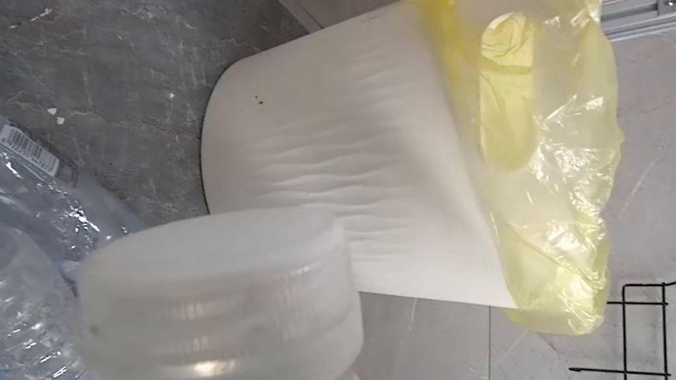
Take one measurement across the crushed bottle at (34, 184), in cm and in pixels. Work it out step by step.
True size ≈ 4.2 cm
Edge pixels: (5, 224), (56, 155)
Apparent size = √((56 − 5)² + (224 − 155)²) = 86 px
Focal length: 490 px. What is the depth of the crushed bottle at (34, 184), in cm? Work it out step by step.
Distance = focal length × true size ÷ apparent size = 490 × 4.2 ÷ 86 = 23.9 cm
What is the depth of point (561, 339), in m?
0.614
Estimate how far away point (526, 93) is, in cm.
26.1
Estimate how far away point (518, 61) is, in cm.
26.5
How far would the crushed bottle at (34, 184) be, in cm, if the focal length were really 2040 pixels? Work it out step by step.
Distance = focal length × true size ÷ apparent size = 2040 × 4.2 ÷ 86 = 99.6 cm
